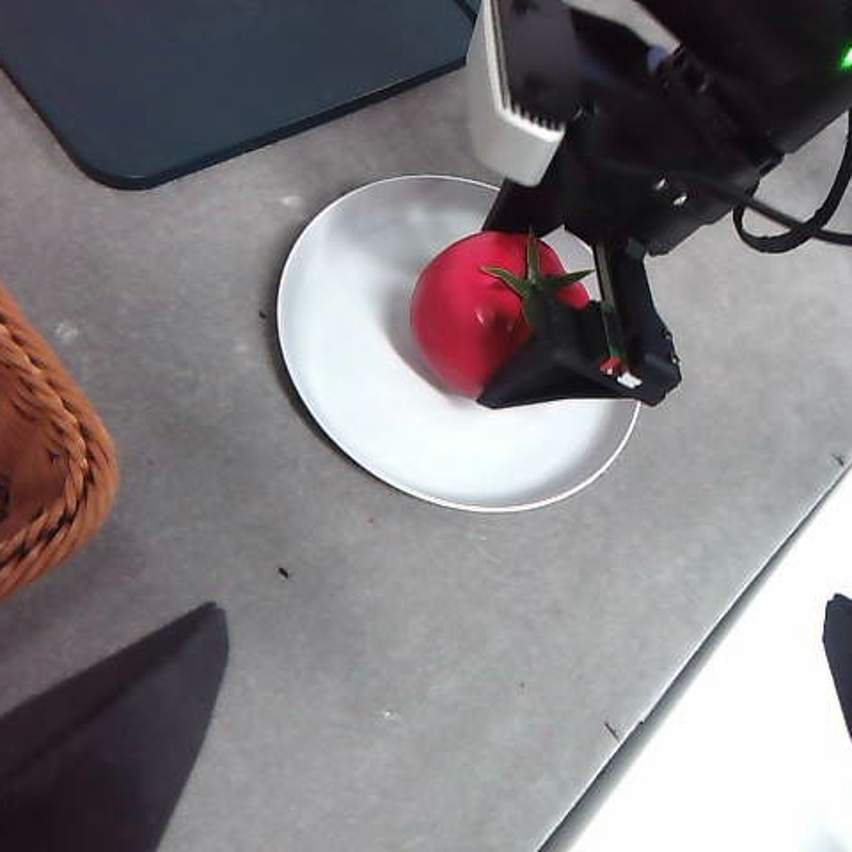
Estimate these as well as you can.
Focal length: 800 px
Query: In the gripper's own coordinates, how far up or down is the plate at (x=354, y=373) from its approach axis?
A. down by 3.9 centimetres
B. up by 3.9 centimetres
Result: A
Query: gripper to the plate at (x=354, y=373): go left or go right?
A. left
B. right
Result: A
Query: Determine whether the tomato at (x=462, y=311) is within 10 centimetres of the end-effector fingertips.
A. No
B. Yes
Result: A
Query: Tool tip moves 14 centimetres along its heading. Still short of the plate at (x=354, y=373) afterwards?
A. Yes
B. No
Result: A
